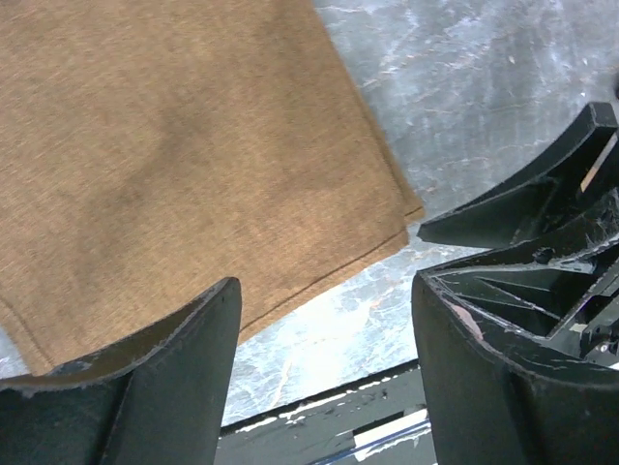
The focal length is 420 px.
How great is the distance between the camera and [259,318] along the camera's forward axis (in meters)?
0.286

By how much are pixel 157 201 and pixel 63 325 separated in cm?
9.1

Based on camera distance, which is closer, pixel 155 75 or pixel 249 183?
pixel 155 75

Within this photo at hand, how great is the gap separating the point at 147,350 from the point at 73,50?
190 mm

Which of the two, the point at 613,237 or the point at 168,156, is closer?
the point at 613,237

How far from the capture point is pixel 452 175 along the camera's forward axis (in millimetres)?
303

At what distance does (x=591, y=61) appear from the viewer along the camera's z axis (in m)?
0.314

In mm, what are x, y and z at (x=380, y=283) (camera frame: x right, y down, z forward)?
(53, 38, 310)

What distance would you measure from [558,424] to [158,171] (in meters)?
0.230

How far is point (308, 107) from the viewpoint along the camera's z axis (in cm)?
25.5

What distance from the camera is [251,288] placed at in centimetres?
27.8

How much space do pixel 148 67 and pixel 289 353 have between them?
0.204 m

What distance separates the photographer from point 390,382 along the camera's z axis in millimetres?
340

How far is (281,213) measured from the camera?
0.270m

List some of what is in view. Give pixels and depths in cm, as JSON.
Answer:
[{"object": "cloth", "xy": [135, 144], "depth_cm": 23.4}]

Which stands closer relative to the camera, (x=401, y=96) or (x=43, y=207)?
(x=43, y=207)

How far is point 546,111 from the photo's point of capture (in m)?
0.314

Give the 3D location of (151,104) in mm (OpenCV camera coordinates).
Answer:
(-85, -69, 230)
